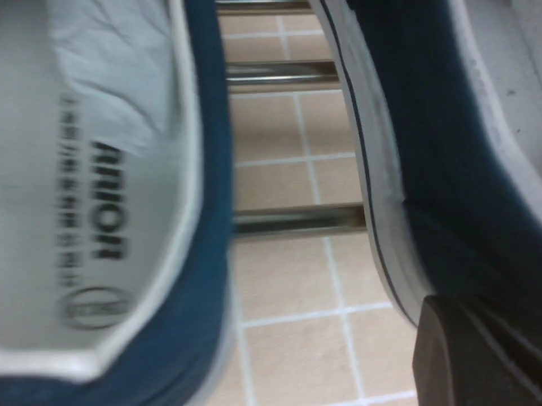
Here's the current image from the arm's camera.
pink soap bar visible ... no
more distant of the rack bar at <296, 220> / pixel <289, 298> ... pixel <289, 298>
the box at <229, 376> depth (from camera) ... not found
